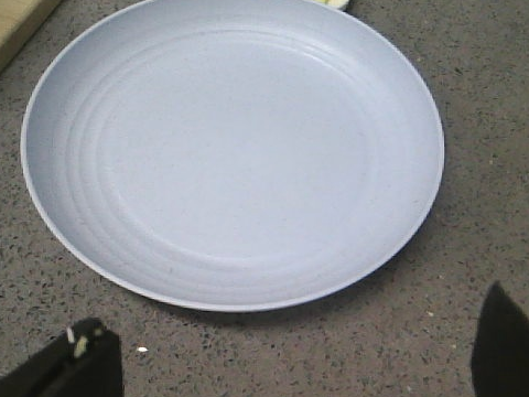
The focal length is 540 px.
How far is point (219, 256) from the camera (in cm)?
28.0
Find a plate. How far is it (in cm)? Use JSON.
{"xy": [231, 151], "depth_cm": 31.9}
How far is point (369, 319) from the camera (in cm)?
27.1
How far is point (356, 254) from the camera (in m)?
0.274
